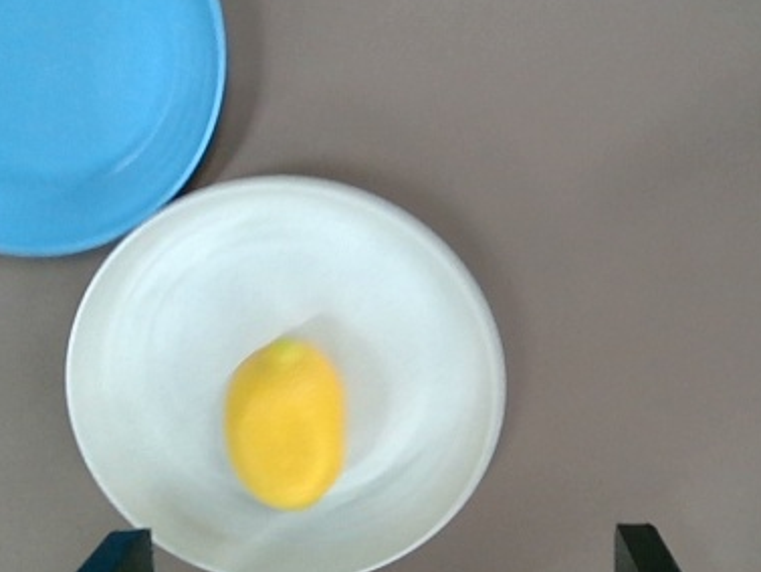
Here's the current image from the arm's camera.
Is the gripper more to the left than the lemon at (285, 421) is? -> No
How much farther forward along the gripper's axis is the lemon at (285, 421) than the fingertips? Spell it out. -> Twenty-one centimetres
